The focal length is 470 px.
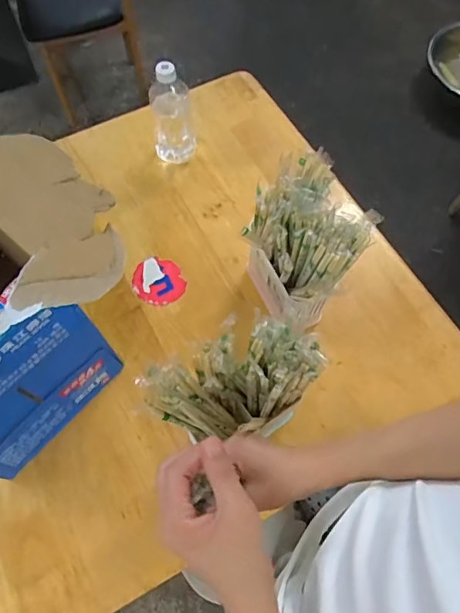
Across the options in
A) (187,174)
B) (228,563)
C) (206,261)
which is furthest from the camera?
(187,174)

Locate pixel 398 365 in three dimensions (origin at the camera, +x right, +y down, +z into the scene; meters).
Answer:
(0.258, 0.090, 0.719)

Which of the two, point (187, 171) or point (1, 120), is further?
point (1, 120)

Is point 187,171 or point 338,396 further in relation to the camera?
point 187,171

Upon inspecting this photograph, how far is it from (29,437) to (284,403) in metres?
0.338

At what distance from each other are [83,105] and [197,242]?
1536 mm

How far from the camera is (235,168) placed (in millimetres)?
875

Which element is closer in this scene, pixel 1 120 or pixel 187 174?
pixel 187 174

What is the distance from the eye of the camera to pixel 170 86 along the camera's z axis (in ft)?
2.456

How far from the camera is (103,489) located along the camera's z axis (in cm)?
64.3

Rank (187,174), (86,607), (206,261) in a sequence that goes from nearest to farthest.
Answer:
(86,607)
(206,261)
(187,174)

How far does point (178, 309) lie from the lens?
757 mm

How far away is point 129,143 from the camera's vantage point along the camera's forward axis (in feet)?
2.967

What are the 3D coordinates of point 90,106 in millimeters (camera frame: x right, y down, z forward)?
(-603, -864, 2034)

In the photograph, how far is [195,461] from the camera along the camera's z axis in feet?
1.243

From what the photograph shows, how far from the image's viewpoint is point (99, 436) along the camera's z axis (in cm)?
67.4

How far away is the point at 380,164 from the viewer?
1.636m

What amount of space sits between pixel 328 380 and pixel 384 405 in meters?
0.088

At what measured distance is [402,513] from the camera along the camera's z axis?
369mm

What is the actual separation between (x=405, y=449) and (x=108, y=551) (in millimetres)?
417

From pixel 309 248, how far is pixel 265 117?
439mm

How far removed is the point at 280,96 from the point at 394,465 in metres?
1.877

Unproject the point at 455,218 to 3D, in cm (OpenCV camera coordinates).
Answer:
(78.8, -30.6, 164.1)
